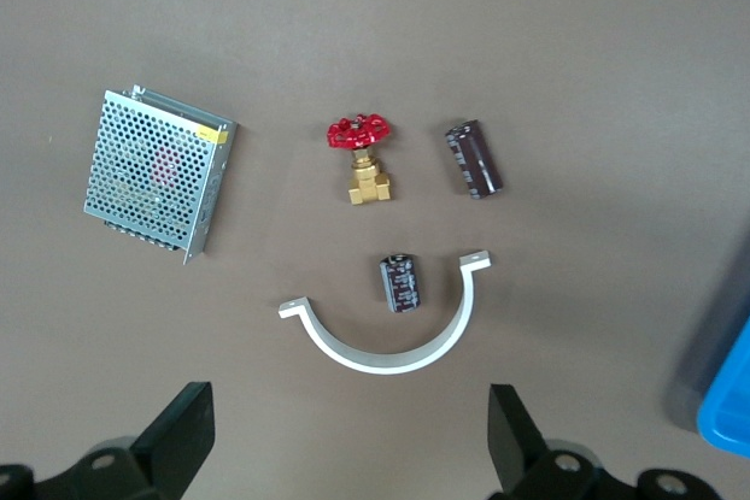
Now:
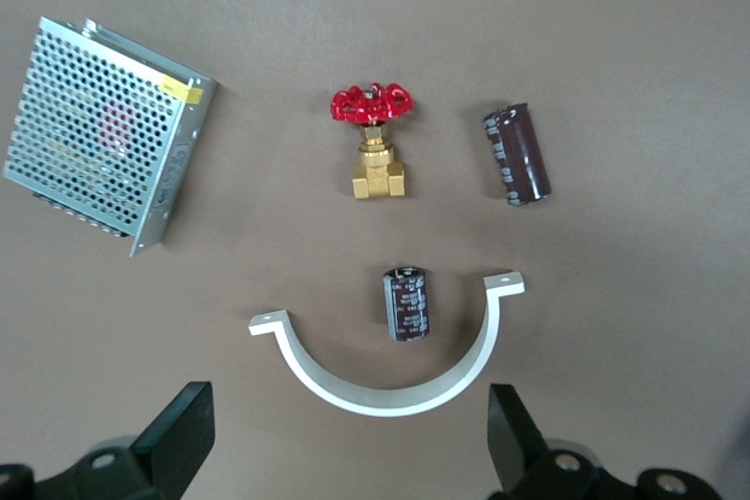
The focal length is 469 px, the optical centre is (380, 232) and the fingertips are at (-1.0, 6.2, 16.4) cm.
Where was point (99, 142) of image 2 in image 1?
[154, 179]
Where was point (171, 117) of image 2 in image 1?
[207, 156]
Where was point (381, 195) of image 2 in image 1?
[372, 200]
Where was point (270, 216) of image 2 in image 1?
[287, 223]
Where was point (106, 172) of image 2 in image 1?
[160, 202]
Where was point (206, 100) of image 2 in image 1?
[230, 138]
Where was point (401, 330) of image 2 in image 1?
[397, 304]
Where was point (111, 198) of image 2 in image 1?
[166, 220]
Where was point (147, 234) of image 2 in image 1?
[194, 246]
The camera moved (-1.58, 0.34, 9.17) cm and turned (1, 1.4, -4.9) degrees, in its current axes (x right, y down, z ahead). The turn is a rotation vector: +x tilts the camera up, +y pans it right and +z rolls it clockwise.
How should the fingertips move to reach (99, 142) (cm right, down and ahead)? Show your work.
Match in image 1: (154, 179)
Lens distortion: small
Without the rotation = (154, 179) rotated by (-1, -1.4, 4.9) degrees = (145, 167)
Parallax in x = 145 - 99 = 46 px
Pixels from centre = 145 - 380 = -235 px
Depth = (focal length × move right - pixels from centre × move ahead) / parallax = (469 × (-1.58) - (-235) × 9.17) / 46 = (-741.02 - (-2154.95)) / 46 = 1413.93 / 46 = 30.7 cm
Right of the camera ≈ -18.6 cm
Down from the camera ≈ -6.0 cm
Offset = (right, down, depth) - fingertips = (-18.6, -6.0, 30.7) - (-1.0, 6.2, 16.4) = (-17.6, -12.2, 14.3) cm
If I closed now, would that point be between the fingertips? no
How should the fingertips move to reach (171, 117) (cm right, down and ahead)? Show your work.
Match in image 1: (207, 156)
Lens distortion: small
Without the rotation = (207, 156) rotated by (-1, -1.4, 4.9) degrees = (201, 149)
Parallax in y = 149 - 117 = 32 px
Pixels from centre = 149 - 232 = -83 px
Depth = (focal length × move down - pixels from centre × move ahead) / parallax = (469 × 0.34 - (-83) × 9.17) / 32 = (159.46 - (-761.11)) / 32 = 920.57 / 32 = 28.8 cm
Right of the camera ≈ -12.9 cm
Down from the camera ≈ -7.2 cm
Offset = (right, down, depth) - fingertips = (-12.9, -7.2, 28.8) - (-1.0, 6.2, 16.4) = (-11.9, -13.4, 12.4) cm
If I closed now, would that point be between the fingertips? no
